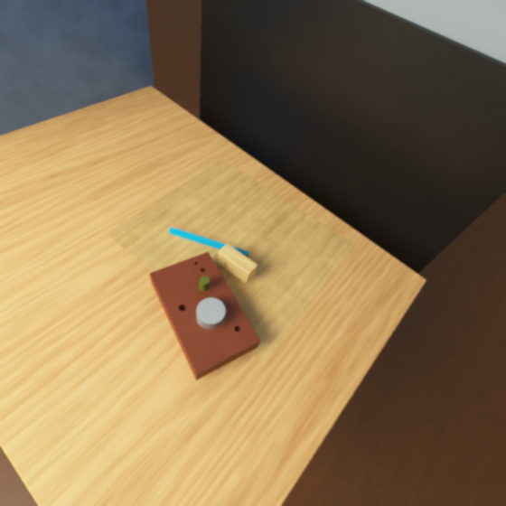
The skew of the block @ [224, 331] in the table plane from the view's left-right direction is 60 deg.
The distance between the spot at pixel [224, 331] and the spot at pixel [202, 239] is 20.9 cm.
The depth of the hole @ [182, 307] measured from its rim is 1.2 cm.
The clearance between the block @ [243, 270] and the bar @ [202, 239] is 0.8 cm.
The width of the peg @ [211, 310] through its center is 4.7 cm.
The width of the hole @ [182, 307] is 1.3 cm.
